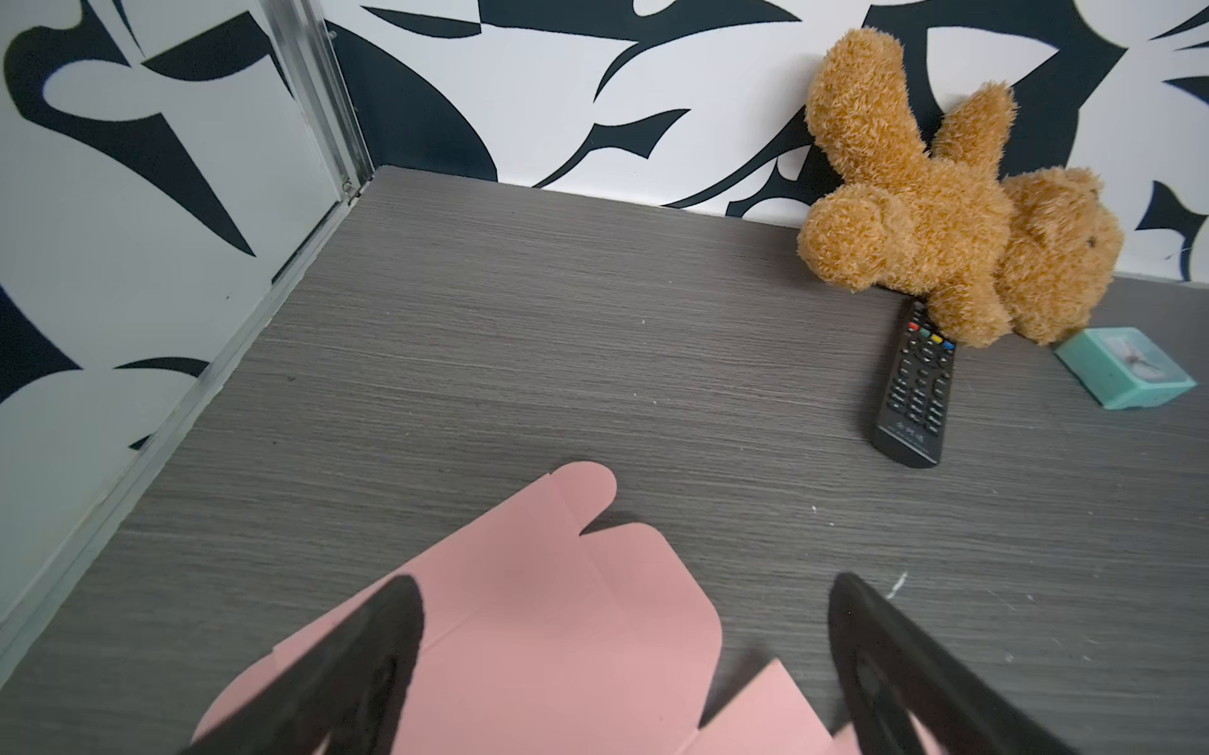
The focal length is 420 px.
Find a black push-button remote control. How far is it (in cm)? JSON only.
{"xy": [908, 431], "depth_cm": 28.6}
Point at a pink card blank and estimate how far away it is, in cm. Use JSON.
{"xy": [573, 643], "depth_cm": 21.1}
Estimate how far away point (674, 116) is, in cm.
42.8
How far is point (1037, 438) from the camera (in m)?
0.33
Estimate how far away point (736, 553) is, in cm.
25.0
